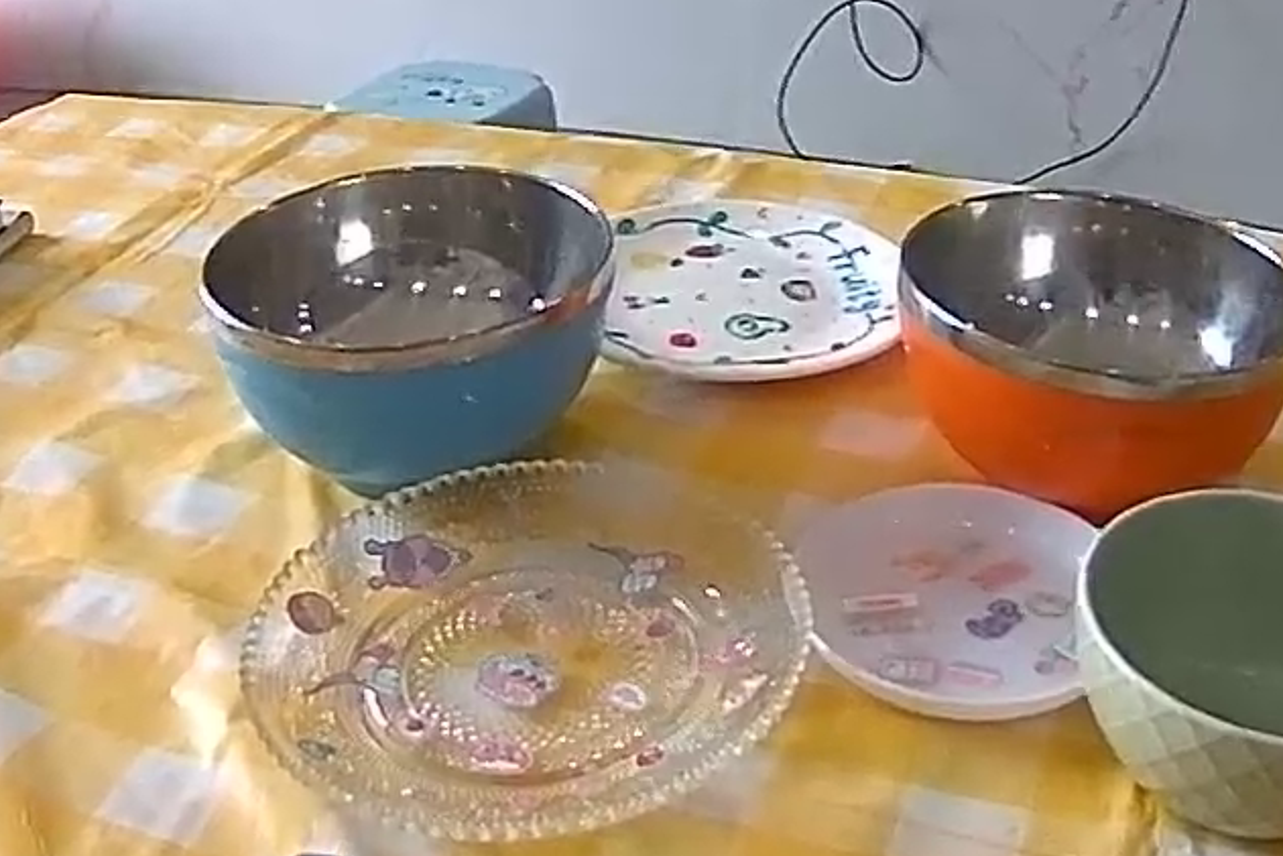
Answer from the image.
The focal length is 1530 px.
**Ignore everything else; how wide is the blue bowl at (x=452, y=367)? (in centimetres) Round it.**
Looks like 11 cm.

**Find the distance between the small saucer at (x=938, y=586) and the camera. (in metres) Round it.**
About 0.43 m.

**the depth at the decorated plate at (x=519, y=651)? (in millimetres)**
It's roughly 404 mm from the lens.

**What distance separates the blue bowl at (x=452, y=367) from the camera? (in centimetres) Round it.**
Maybe 40 cm.

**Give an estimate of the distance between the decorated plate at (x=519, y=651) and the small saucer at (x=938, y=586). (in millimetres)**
Looks like 118 mm.

